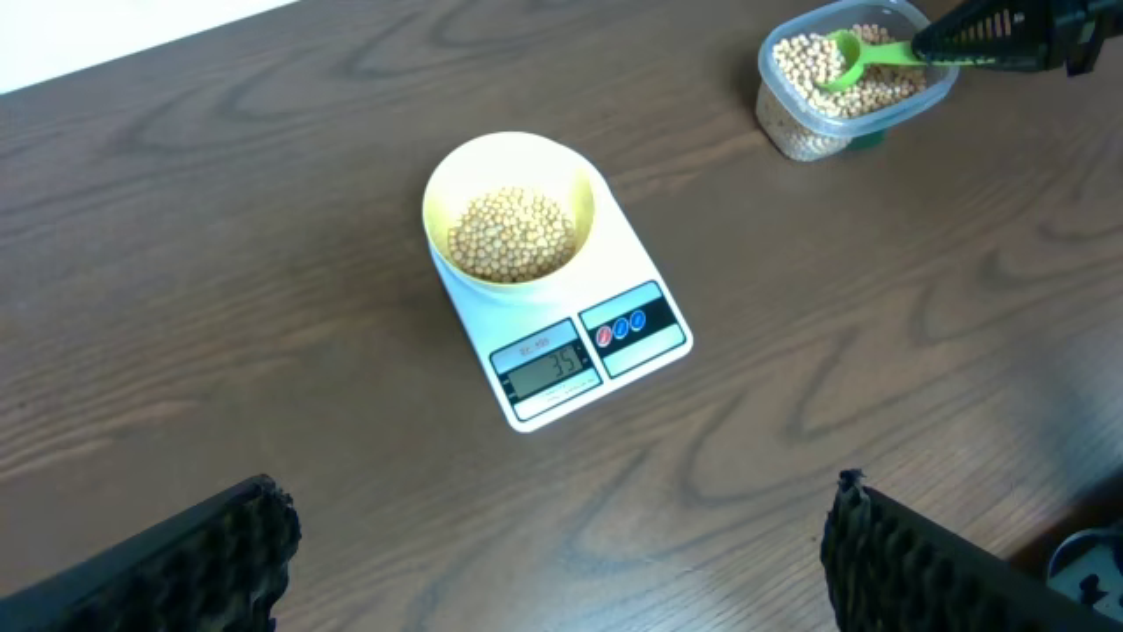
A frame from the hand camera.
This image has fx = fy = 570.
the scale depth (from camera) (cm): 42.4
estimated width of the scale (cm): 15.0
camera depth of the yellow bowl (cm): 41.6
